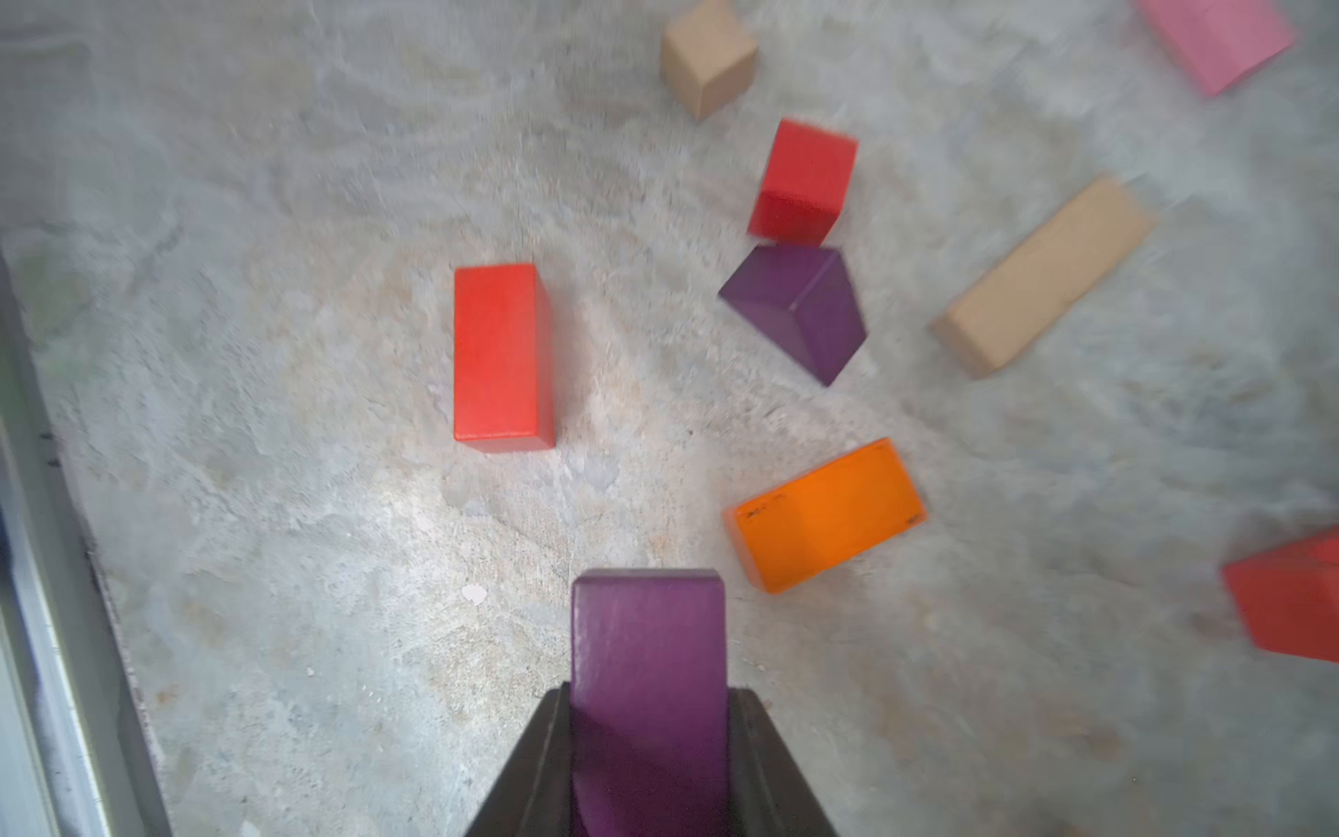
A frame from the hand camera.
depth from camera for the red block at x=811, y=164
6.8 inches
How wide is the red block at x=811, y=164, so I know how far to open the claw?
1.2 inches
The purple wedge-shaped brick at x=788, y=289 — how long is it?
2.2 inches
